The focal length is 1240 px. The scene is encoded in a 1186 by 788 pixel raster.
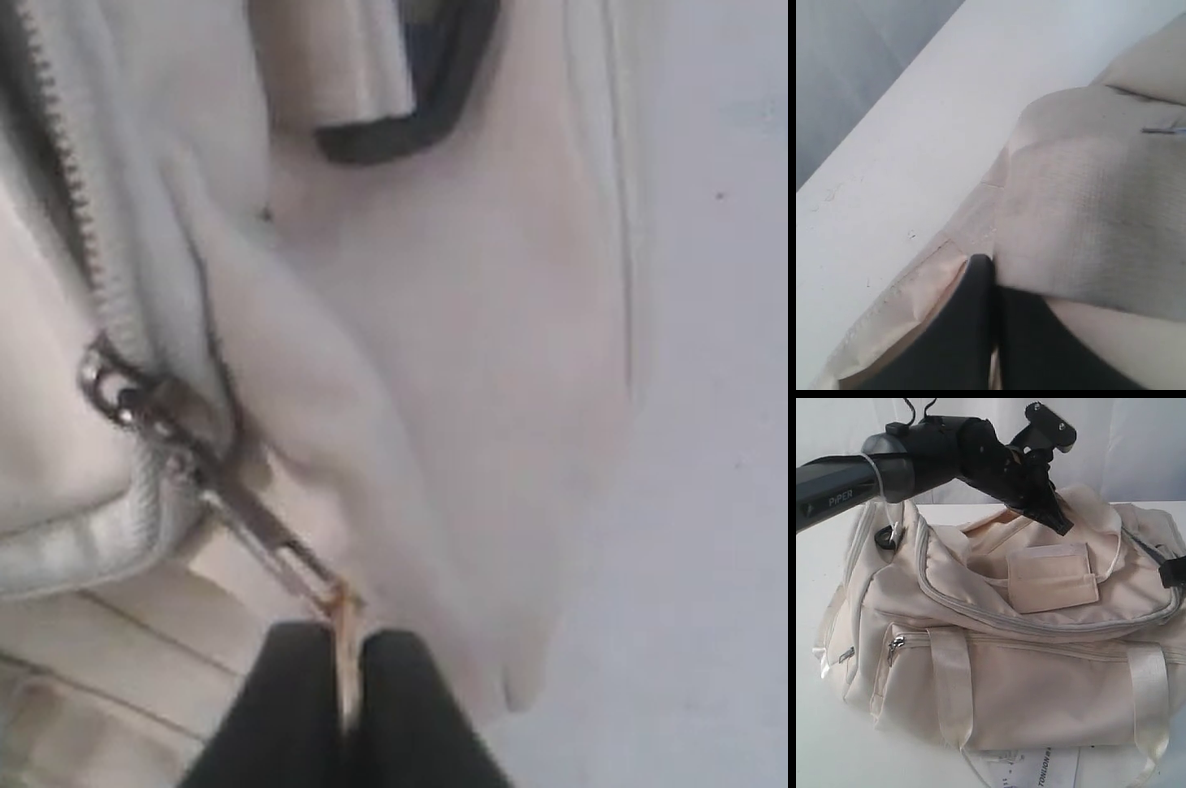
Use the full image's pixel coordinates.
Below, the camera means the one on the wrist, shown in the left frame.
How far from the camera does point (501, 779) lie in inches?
3.56

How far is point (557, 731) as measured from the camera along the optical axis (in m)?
0.287

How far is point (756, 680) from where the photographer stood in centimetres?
29.2

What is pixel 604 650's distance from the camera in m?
0.289

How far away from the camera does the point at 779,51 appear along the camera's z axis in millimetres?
304

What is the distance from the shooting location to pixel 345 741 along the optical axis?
3.96 inches

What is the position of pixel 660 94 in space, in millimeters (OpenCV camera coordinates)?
(63, -71, 300)

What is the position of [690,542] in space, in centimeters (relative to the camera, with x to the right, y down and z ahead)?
(6.9, 3.4, 29.3)

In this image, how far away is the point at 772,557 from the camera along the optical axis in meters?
0.295

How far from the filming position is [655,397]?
295 mm

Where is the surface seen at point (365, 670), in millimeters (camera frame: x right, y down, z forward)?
(-3, 24, 107)

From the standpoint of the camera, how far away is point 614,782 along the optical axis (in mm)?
287
